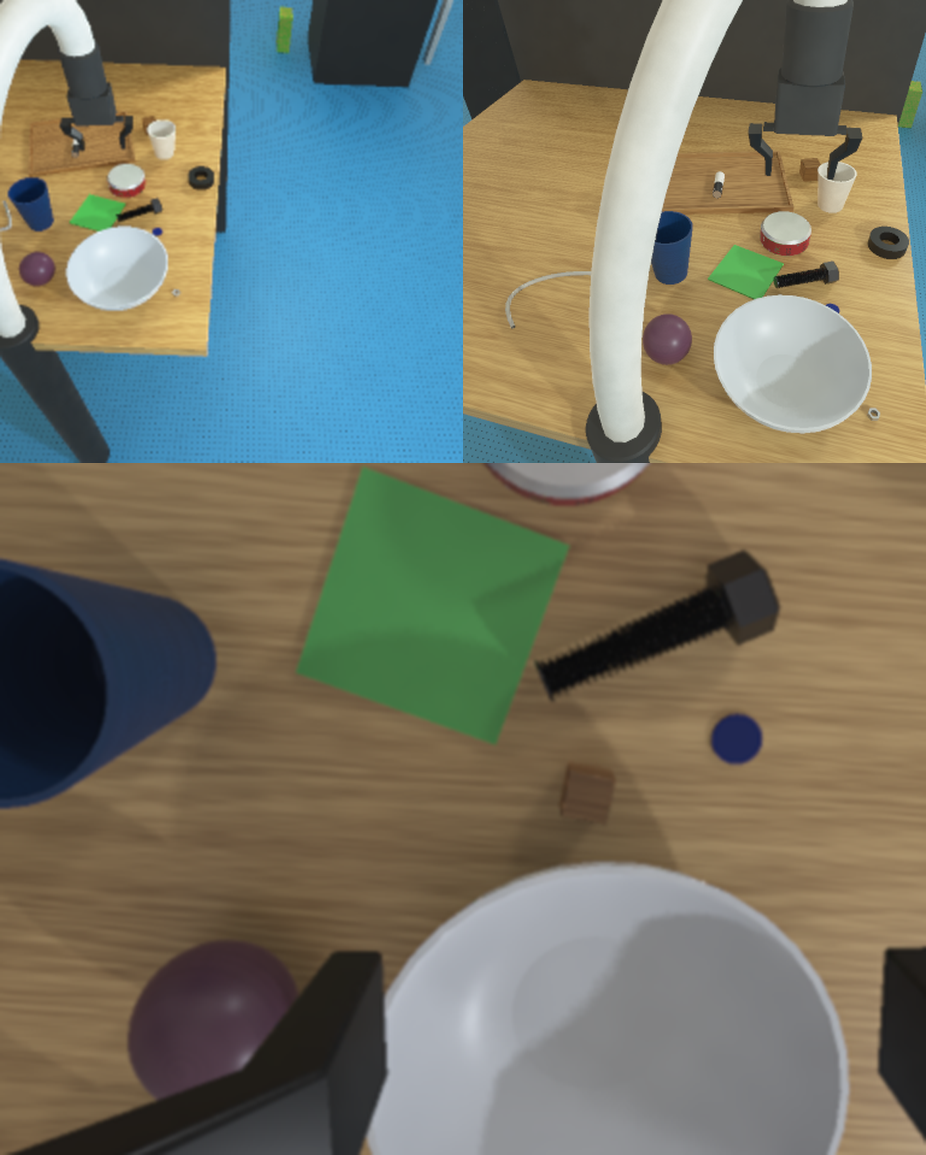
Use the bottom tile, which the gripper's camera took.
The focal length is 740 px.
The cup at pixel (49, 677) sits 290 mm from the gripper's fingertips.
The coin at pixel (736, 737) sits 243 mm from the gripper's fingertips.
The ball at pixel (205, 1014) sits 246 mm from the gripper's fingertips.
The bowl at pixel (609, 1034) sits 274 mm from the gripper's fingertips.
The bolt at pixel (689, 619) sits 219 mm from the gripper's fingertips.
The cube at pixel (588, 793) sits 215 mm from the gripper's fingertips.
